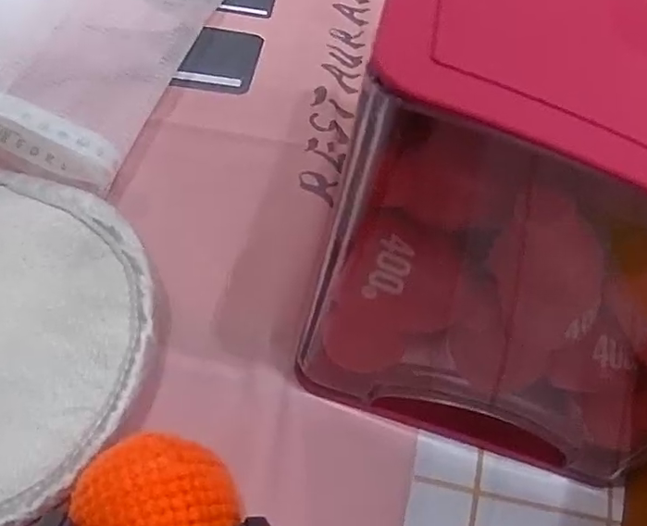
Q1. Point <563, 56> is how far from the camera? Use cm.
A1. That's 13 centimeters.

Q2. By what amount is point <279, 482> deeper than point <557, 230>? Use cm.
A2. Around 5 centimeters, I think.

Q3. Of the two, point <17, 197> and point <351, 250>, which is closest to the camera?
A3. That's point <351, 250>.

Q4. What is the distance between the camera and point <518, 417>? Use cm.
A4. It's about 19 centimeters away.

